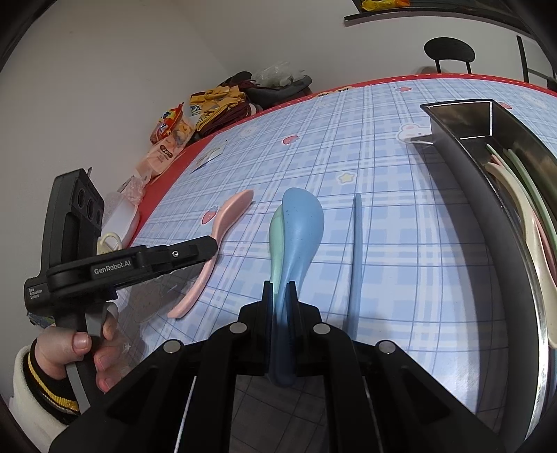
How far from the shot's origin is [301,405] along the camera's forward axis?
0.293 feet

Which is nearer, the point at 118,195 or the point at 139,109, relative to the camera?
the point at 118,195

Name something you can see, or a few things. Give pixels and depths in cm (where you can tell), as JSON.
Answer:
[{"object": "green spoon", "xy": [276, 229], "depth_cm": 15.7}, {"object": "counter", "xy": [400, 244], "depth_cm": 12.3}, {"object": "pink spoon", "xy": [222, 227], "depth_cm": 20.7}, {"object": "blue spoon", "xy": [300, 227], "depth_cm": 14.2}, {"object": "slim blue handle-like utensil", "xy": [356, 251], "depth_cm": 13.7}, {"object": "metal tray", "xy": [463, 115]}]

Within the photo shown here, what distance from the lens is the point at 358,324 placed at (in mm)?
107

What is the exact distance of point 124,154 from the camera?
61.3 centimetres

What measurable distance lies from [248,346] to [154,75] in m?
1.088

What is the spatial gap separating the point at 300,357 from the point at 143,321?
0.221 m

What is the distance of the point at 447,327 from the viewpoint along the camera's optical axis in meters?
0.078

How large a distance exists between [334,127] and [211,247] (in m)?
0.222

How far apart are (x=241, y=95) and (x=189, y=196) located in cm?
69.3

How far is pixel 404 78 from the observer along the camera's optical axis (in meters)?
0.283

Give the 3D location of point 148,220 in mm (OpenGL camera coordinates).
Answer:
(-279, 24, -403)

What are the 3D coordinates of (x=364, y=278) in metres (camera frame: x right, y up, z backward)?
(0.054, -0.029, -0.123)

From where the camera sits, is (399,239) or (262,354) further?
(399,239)

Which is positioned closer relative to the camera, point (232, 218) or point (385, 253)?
point (385, 253)

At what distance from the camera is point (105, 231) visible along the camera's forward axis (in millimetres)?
323

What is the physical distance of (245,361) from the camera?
65mm

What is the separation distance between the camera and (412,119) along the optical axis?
19.5 cm
